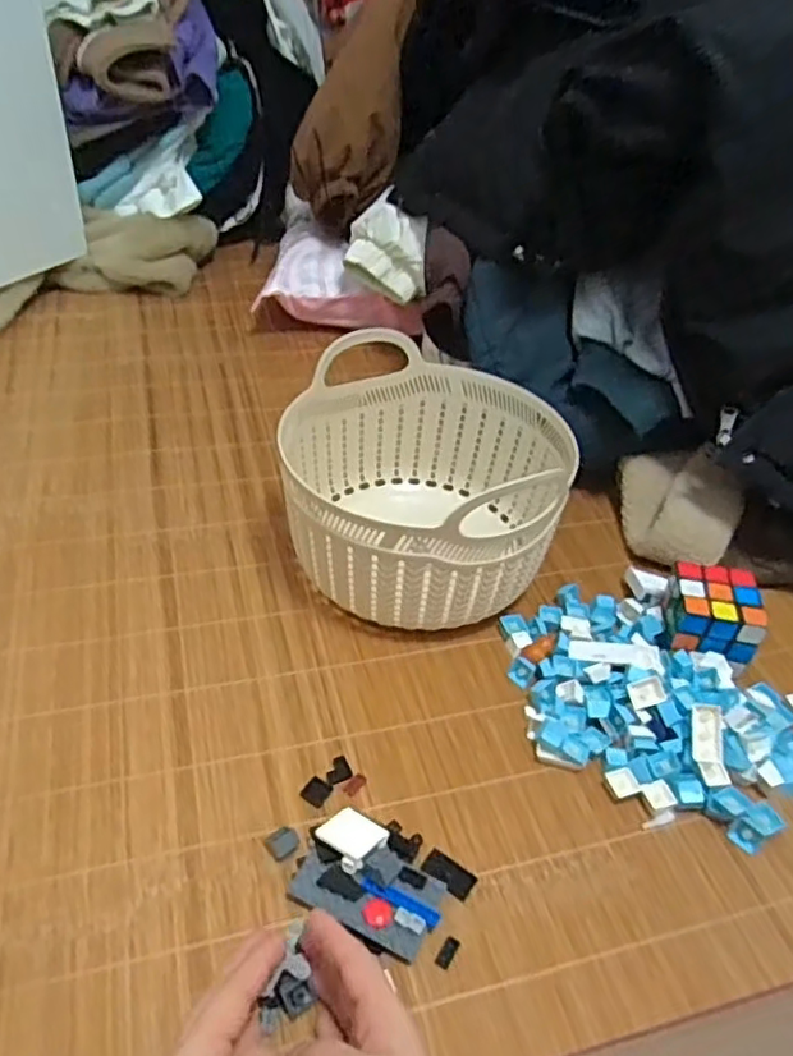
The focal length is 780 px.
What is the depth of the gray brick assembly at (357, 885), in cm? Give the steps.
Edges: (307, 850), (438, 926)
Real size ≈ 8.7 cm
Size in pixels = √((438 − 307)² + (926 − 850)²) = 151 px
Distance from the camera = focal length × real size / size in pixels = 780 × 8.7 / 151 = 44.9 cm
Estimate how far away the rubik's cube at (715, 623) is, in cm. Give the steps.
Edges: (734, 568), (735, 669)
Real size ≈ 7.7 cm
Size in pixels = √((735 − 734)² + (669 − 568)²) = 101 px
Distance from the camera = focal length × real size / size in pixels = 780 × 7.7 / 101 = 59.5 cm
